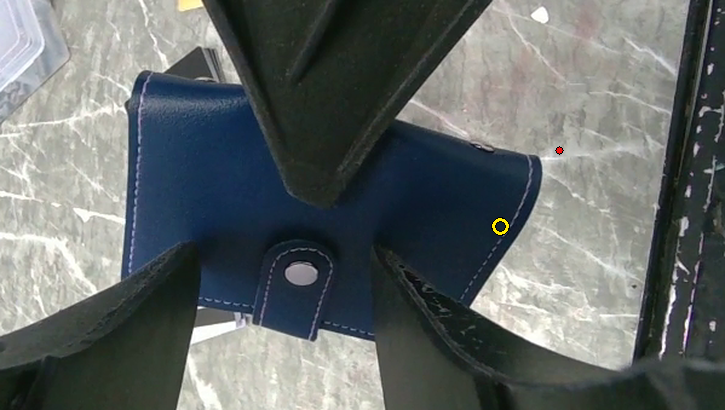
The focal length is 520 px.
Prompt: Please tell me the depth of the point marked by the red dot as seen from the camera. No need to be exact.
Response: 31 centimeters

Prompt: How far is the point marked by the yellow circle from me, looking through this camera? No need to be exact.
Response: 14 centimeters

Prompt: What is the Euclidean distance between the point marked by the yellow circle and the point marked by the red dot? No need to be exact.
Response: 19 centimeters

